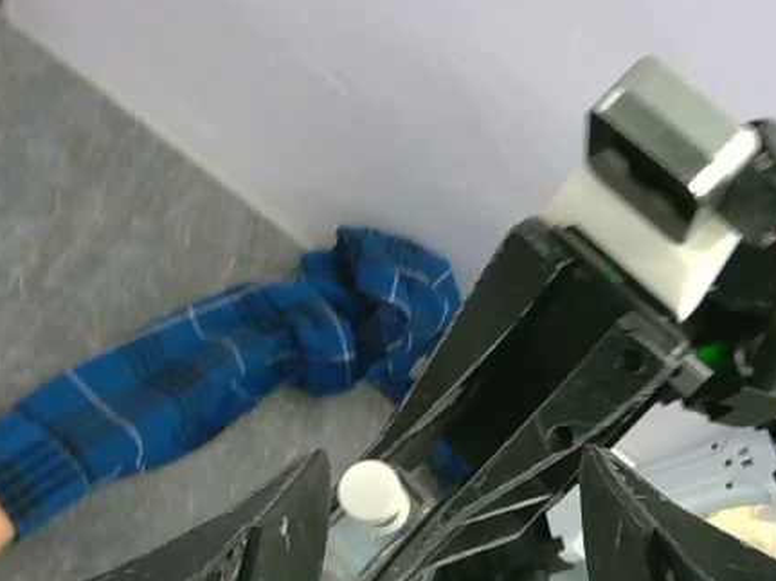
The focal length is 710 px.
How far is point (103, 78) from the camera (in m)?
0.776
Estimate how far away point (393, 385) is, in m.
0.776
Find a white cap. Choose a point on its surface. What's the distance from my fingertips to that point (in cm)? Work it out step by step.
Where the fingertips would meet: at (454, 459), depth ≈ 14.9 cm
White cap: at (369, 493), depth ≈ 18.2 cm
Ahead = object depth − fingertip depth = 18.2 − 14.9 = 3.3 cm
Right of the fingertips ≈ -2.2 cm
Down from the fingertips ≈ 1.3 cm
Total distance = √(ahead² + right² + down²) = √(3.3² + (-2.2)² + 1.3²) = 4.2 cm
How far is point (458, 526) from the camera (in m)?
0.224
